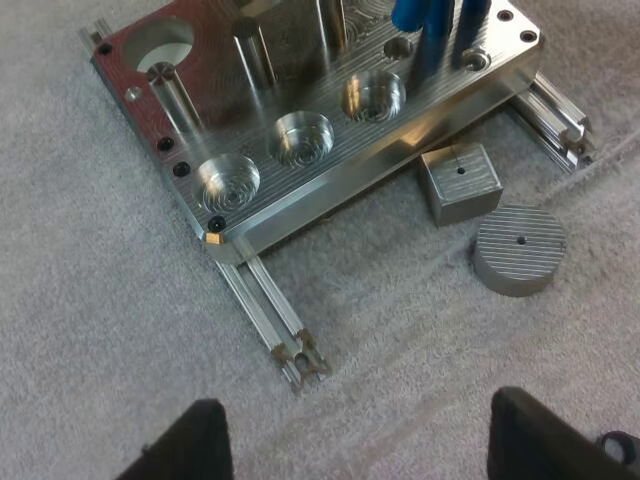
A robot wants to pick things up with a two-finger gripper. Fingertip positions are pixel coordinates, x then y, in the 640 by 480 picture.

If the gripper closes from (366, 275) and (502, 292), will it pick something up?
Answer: No

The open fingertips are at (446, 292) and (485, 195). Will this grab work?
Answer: No

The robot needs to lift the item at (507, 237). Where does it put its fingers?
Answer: [[458, 237], [574, 278]]

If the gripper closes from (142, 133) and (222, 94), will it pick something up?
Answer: Yes

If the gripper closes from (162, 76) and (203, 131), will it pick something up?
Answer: Yes

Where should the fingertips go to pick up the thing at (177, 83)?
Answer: [[149, 120], [207, 91]]

